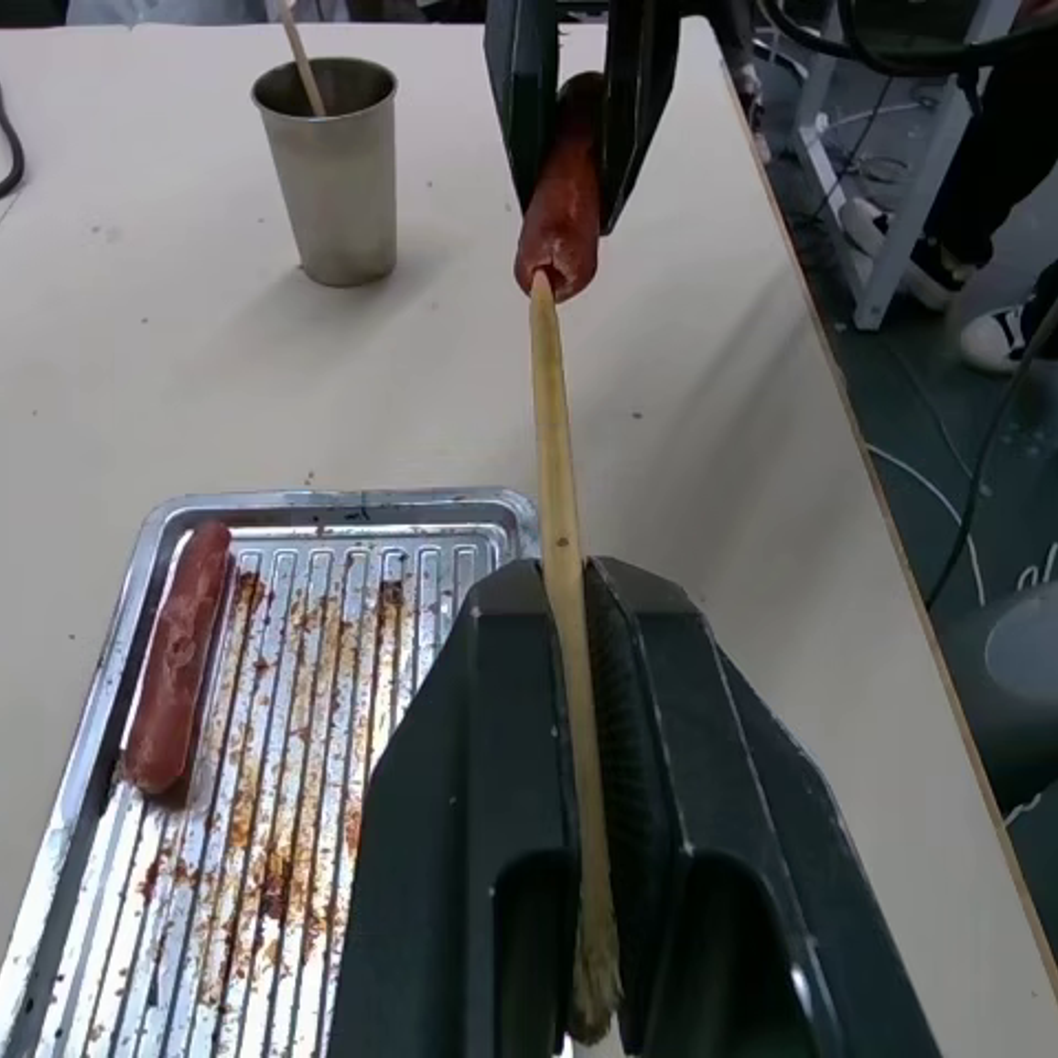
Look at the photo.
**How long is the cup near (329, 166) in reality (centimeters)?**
I'd put the cup near (329, 166) at 10.4 cm.

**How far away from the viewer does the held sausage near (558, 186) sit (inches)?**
About 5.9 in.

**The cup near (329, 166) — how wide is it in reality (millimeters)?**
I'd estimate 53 mm.

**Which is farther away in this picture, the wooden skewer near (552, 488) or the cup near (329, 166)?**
The cup.

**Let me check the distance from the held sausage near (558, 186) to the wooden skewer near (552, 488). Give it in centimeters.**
Approximately 7.4 cm.

